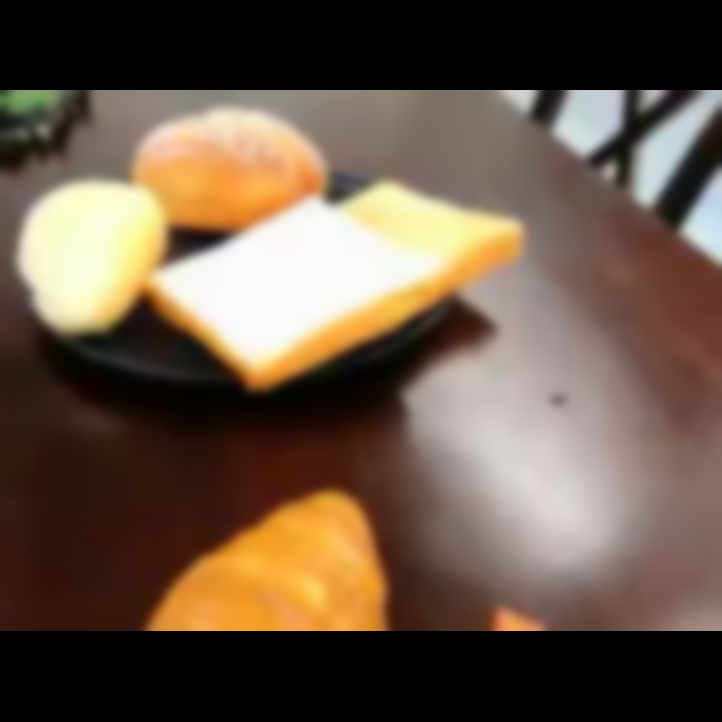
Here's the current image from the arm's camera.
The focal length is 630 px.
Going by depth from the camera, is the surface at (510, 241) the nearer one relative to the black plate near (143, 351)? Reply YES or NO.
NO
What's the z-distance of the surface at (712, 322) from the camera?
397mm
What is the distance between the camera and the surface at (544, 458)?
289mm
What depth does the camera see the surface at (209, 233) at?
411mm
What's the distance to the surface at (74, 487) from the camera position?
241mm
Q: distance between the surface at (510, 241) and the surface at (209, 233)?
179mm
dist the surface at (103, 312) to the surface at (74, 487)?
97mm
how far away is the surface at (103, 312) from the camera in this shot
301mm
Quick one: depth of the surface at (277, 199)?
377mm
